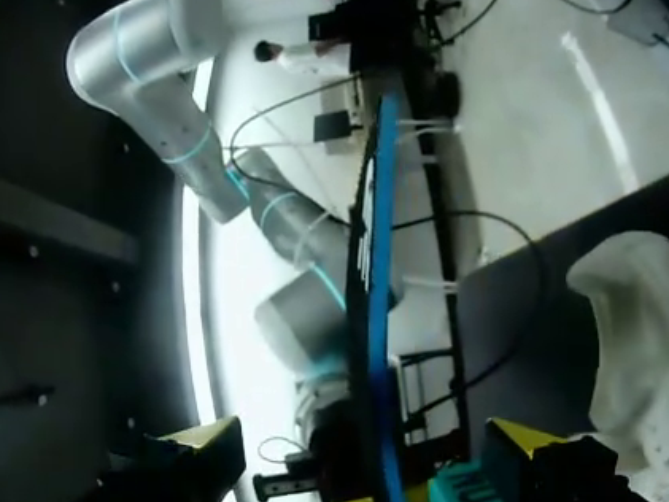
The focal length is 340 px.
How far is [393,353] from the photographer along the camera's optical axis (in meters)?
2.991

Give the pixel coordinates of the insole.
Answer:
[374, 308]

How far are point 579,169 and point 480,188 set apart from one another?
3.851 ft

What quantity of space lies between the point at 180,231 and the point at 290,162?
1296mm

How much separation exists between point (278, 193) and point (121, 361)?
3.019m

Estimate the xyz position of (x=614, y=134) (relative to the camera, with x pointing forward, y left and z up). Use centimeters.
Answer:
(88.1, -101.8, 49.4)

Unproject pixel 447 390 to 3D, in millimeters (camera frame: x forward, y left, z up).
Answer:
(2871, -1071, -1311)

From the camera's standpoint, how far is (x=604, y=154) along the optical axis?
96.2cm

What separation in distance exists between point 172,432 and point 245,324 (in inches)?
52.22

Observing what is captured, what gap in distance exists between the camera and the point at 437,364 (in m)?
2.928

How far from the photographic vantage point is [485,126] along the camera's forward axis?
6.731ft

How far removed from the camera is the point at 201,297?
3.228 meters

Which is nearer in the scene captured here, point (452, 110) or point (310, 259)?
point (310, 259)

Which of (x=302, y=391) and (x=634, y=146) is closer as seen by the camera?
(x=302, y=391)

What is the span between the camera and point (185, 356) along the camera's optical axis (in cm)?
257.9

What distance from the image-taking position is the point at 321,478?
0.179 m

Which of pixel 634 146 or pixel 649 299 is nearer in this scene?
pixel 649 299

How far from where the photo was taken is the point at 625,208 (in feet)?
0.743
